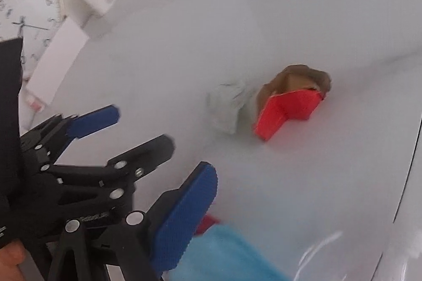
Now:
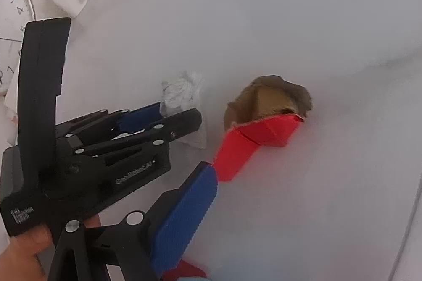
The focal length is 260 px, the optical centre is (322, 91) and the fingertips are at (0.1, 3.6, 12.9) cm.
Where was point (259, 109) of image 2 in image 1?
[289, 87]
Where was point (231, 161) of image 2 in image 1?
[268, 126]
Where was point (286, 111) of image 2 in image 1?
[311, 89]
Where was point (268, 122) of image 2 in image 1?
[298, 94]
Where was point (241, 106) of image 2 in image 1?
[274, 86]
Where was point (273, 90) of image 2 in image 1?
[300, 76]
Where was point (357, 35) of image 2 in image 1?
[365, 38]
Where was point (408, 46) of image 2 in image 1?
[405, 47]
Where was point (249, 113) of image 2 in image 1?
[281, 90]
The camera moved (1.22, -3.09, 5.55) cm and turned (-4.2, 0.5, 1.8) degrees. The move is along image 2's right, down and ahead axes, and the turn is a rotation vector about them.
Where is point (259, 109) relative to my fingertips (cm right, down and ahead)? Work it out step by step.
Match in image 1: (289, 87)
Lens distortion: small
With the camera's turn undone = (289, 87) rotated by (4.2, -0.5, -1.8) degrees = (286, 69)
Disparity in y = 69 − 109 = -40 px
Pixels from centre = 69 − 91 = -22 px
Depth = (focal length × move down − pixels from centre × move ahead) / disparity = (260 × (-3.09) − (-22) × 5.55) / (-40) = (-803.4 − (-122.1)) / (-40) = -681.3 / (-40) = 17.0 cm
Right of the camera ≈ -4.3 cm
Down from the camera ≈ 1.2 cm
From the fingertips = (right, down, depth) − fingertips = (-4.3, 1.2, 17.0) − (0.1, 3.6, 12.9) = (-4.4, -2.4, 4.1) cm
Between the fingers? no
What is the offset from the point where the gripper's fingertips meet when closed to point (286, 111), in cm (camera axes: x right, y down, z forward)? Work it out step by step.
Match in image 1: (311, 89)
Lens distortion: small
With the camera's turn undone = (311, 89) rotated by (4.2, -0.5, -1.8) degrees = (308, 70)
Disparity in y = 70 − 111 = -41 px
Pixels from centre = 70 − 91 = -21 px
Depth = (focal length × move down − pixels from centre × move ahead) / disparity = (260 × (-3.09) − (-21) × 5.55) / (-41) = (-803.4 − (-116.55)) / (-41) = -686.85 / (-41) = 16.8 cm
Right of the camera = (x − centre x) × depth / focal length = (286 − 322) × 16.8 / 260 = -2.3 cm
Down from the camera = (y − centre y) × depth / focal length = (111 − 91) × 16.8 / 260 = 1.3 cm
From the fingertips = (right, down, depth) − fingertips = (-2.3, 1.3, 16.8) − (0.1, 3.6, 12.9) = (-2.4, -2.3, 3.9) cm
Between the fingers? no
